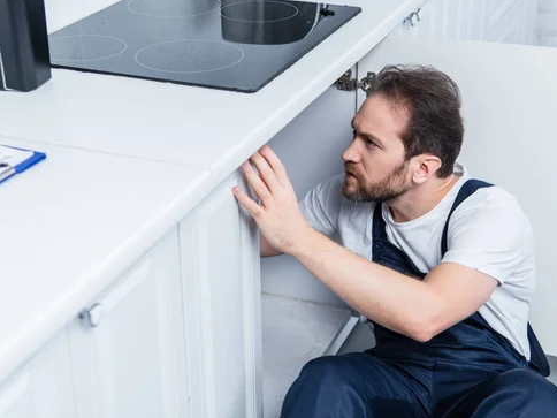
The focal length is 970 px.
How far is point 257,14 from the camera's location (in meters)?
1.92

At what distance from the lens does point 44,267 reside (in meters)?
1.01

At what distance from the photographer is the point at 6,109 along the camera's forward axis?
145 cm

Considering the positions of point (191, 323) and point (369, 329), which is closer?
point (191, 323)

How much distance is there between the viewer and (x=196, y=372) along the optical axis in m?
1.40

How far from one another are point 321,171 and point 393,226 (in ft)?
0.95

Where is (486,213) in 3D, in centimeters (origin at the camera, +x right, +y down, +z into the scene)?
(36, 1, 169)

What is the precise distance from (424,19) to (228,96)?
2.99 feet

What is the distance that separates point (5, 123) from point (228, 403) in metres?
0.55

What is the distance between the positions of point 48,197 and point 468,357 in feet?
2.98

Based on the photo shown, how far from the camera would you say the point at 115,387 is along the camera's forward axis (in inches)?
46.8

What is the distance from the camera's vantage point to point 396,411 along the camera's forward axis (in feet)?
5.65

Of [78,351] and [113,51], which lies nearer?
[78,351]

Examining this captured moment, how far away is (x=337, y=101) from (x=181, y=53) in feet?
1.41

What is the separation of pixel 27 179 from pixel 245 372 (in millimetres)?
561

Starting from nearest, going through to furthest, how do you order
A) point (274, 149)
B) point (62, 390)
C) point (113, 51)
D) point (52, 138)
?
point (62, 390) < point (52, 138) < point (113, 51) < point (274, 149)

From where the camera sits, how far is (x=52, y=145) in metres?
1.31

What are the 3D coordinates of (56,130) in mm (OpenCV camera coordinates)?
(-311, -110, 1368)

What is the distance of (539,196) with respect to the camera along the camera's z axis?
195 cm

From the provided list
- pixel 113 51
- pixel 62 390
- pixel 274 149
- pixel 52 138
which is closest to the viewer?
pixel 62 390

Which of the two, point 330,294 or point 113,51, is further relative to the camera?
point 330,294

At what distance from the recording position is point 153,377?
1278mm

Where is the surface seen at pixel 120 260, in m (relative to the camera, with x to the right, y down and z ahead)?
(-0.17, 0.06, 1.04)
